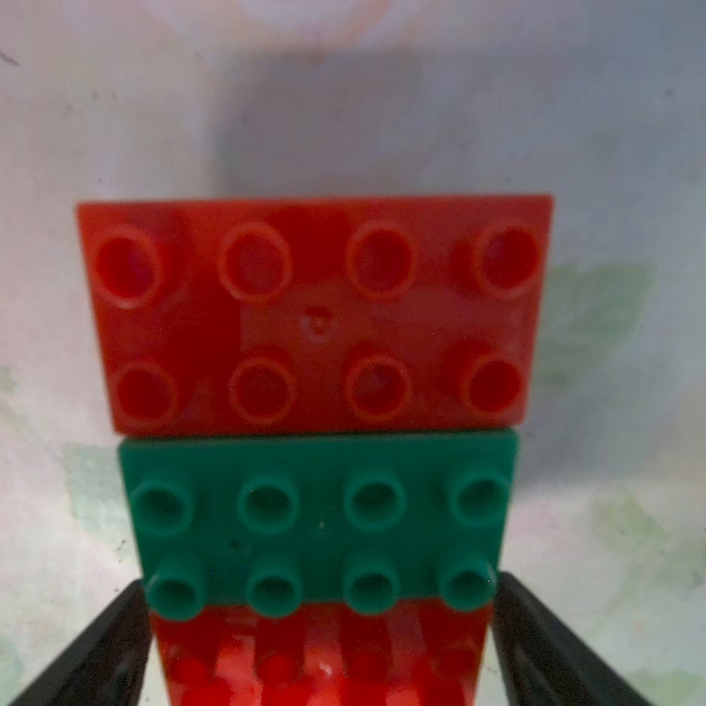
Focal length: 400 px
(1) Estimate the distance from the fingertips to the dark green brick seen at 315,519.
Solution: roughly 0.040 m
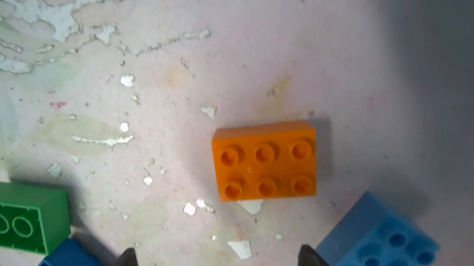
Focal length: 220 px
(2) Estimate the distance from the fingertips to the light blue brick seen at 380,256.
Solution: roughly 0.084 m
